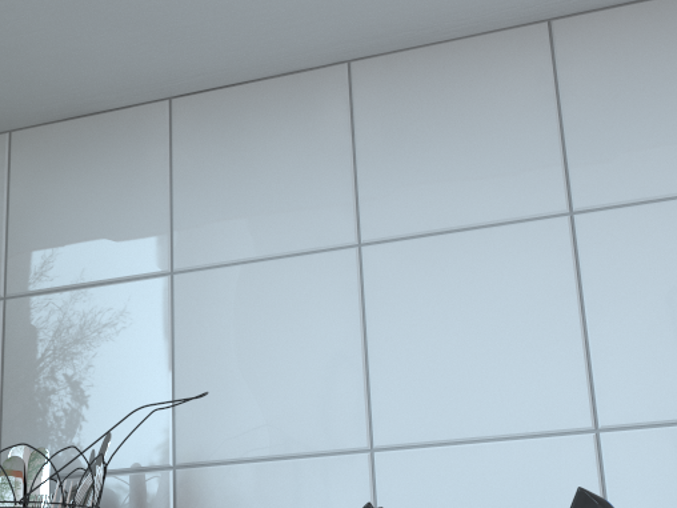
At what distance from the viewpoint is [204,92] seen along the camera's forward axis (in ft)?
3.84

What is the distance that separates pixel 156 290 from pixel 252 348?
119 mm

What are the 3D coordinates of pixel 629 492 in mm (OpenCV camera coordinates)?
(228, 188, 947)

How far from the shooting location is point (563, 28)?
1.08 meters

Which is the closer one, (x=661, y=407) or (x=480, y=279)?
(x=661, y=407)

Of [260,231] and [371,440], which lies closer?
[371,440]

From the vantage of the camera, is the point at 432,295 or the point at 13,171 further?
the point at 13,171

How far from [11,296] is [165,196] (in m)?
0.19

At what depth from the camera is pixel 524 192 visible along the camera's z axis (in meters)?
1.05

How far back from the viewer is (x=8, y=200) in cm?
121

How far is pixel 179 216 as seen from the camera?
114 centimetres

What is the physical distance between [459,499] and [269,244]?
0.96 feet

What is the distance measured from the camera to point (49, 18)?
3.36 feet

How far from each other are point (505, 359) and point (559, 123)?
0.70 ft

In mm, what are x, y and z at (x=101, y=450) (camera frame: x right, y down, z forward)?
(-206, 171, 1011)

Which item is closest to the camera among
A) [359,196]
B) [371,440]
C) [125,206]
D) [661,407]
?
[661,407]

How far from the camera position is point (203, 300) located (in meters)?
1.10

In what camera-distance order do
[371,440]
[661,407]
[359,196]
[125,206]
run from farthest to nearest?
1. [125,206]
2. [359,196]
3. [371,440]
4. [661,407]

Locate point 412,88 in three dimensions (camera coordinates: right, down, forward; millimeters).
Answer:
(67, -152, 1106)

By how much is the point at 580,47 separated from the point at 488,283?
0.23 metres

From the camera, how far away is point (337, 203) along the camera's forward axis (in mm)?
1094

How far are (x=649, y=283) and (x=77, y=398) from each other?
53 centimetres

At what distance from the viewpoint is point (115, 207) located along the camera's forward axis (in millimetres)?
1165
